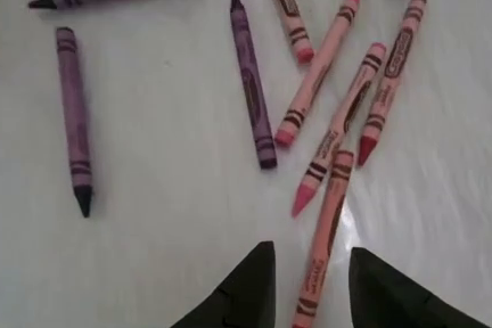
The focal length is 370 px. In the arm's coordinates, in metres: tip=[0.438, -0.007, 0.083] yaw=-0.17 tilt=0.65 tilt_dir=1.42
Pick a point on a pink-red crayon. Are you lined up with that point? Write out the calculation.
Pink-red crayon: at (324, 240)
Spot straight below the gripper: (305, 277)
Gap right in the image: about 0.008 m
Gap up in the image: about 0.016 m
Image right, in the arm's axes = (cos(yaw), sin(yaw)) = (cos(-0.17), sin(-0.17)) = (0.986, -0.169)
Image up, in the arm's axes = (-sin(yaw), cos(yaw)) = (0.169, 0.986)
Move = gap right * image right + gap up * image up = 0.008 * (0.986, -0.169) + 0.016 * (0.169, 0.986) = (0.011, 0.014) m
Goal = tip + move = (0.438, -0.007) + (0.011, 0.014) = (0.449, 0.007) m
Length of the move = sqrt(0.011^2 + 0.014^2) = 0.018 m
Lined up (within 0.02 m)? 0.018 < 0.02, so yes
